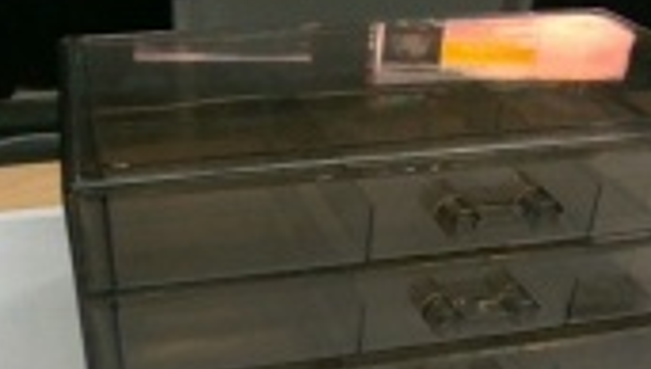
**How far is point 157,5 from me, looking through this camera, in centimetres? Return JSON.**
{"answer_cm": 201.2}

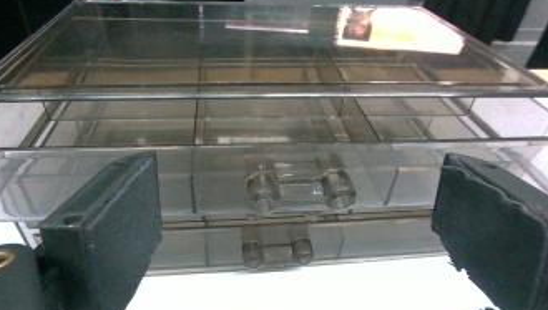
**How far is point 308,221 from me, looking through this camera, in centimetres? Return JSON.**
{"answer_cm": 17.8}

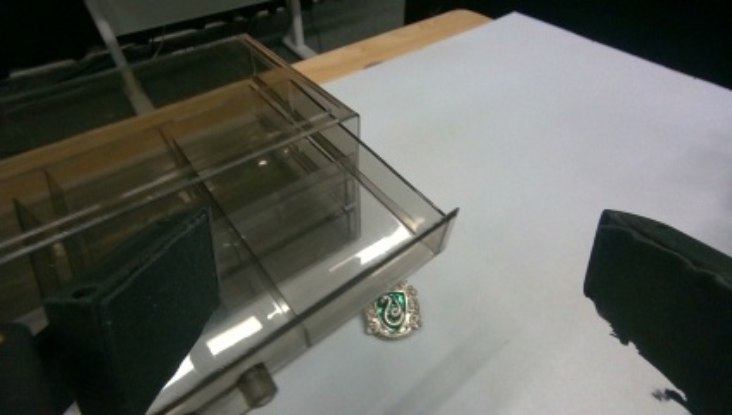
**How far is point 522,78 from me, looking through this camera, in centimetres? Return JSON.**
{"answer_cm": 42.7}

